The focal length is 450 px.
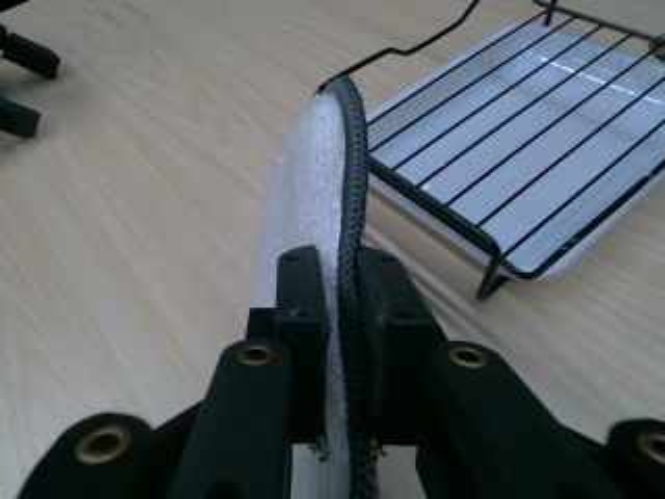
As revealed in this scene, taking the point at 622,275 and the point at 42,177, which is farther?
the point at 42,177

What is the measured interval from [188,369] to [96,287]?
79mm

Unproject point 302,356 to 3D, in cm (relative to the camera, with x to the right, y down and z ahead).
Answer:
(-0.5, 1.8, 7.6)

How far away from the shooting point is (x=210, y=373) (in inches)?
8.25

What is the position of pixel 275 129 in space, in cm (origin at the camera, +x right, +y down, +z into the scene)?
(-4.0, -8.3, 31.0)

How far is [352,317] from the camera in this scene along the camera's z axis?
9.0cm

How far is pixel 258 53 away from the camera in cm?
37.1

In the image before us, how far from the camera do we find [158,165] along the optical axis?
29.8 cm

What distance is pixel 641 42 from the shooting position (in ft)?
1.116

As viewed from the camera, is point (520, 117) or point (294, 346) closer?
point (294, 346)

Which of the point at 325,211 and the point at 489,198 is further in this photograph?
the point at 489,198

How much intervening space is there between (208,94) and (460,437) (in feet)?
1.101

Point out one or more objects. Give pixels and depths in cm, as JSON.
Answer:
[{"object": "white tray", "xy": [580, 156], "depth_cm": 26.9}]

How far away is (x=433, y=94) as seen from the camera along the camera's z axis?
11.73 inches

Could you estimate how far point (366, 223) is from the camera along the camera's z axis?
25.7 centimetres

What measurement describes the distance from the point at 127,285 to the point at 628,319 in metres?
0.248

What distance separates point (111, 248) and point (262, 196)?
9.6 cm

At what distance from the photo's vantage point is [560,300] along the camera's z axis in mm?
222
